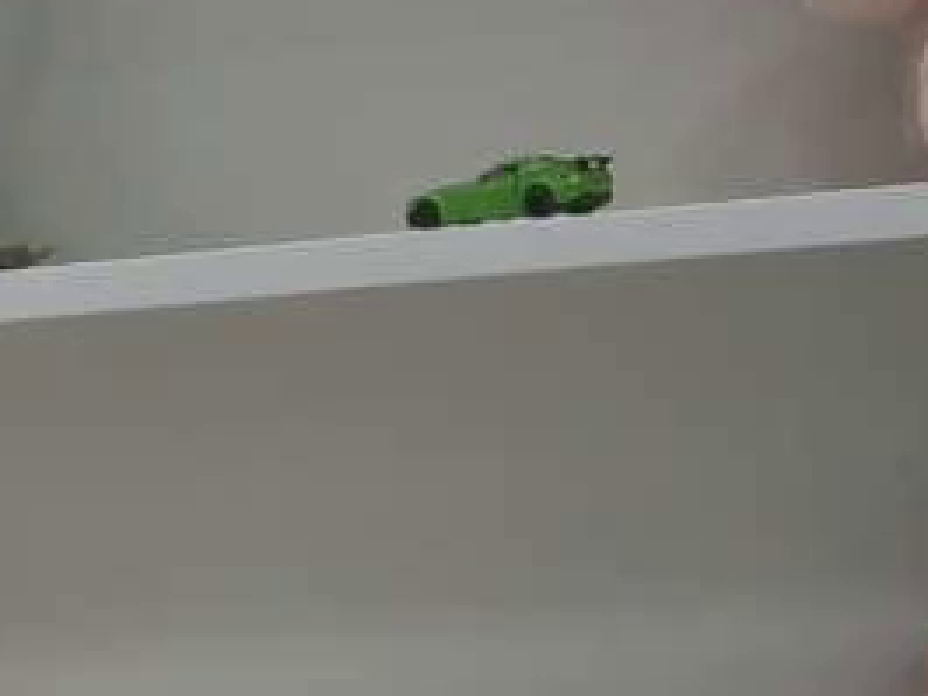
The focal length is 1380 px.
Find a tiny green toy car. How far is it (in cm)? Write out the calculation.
Pixel: (516, 194)
Edges: (416, 198), (611, 180)
Apparent span = sqrt((611 - 416)^2 + (198 - 180)^2) = 196 px
Actual span: about 7.6 cm
Depth = focal length * actual span / apparent span = 1380 * 7.6 / 196 = 53.5 cm
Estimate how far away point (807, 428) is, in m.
0.726
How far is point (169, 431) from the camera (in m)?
0.744
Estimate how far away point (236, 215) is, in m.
0.721
